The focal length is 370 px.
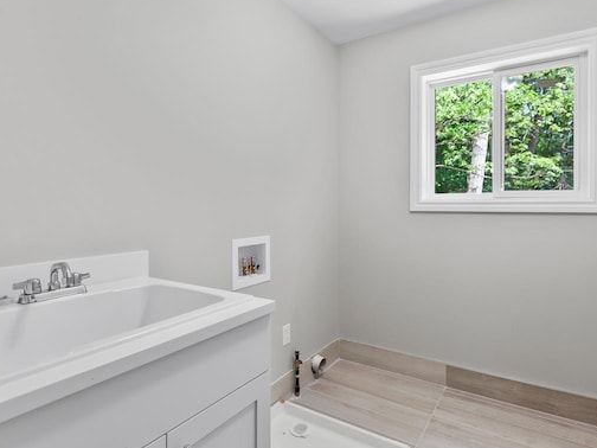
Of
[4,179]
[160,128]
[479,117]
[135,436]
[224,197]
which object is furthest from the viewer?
[479,117]

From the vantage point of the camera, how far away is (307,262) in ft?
7.70

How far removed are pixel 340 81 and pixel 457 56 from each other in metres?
0.80

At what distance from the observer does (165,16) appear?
1479mm

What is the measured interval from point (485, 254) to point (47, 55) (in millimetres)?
2189

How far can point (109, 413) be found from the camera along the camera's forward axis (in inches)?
27.3

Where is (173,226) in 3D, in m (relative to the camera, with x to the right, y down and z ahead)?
(-0.51, 0.01, 1.55)

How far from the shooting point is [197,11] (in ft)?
5.26

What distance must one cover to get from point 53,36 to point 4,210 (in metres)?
0.55

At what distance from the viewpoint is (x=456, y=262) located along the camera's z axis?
2199 millimetres

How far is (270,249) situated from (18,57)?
131 centimetres

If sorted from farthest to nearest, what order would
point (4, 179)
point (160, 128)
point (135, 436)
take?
point (160, 128) > point (4, 179) > point (135, 436)

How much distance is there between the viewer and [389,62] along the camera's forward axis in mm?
2392

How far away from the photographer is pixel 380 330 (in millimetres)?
2493

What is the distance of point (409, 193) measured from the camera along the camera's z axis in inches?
92.6

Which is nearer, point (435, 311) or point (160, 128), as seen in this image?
point (160, 128)

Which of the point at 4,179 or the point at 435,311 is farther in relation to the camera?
the point at 435,311

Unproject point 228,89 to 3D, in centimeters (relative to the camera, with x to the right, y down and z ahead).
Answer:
(-33, -64, 176)

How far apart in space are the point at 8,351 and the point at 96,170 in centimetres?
61

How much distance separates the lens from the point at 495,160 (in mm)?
2153

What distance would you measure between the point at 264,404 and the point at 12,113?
3.63ft

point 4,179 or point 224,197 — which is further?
point 224,197

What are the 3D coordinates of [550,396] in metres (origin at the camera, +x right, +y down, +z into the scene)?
(1.33, 0.91, 1.93)
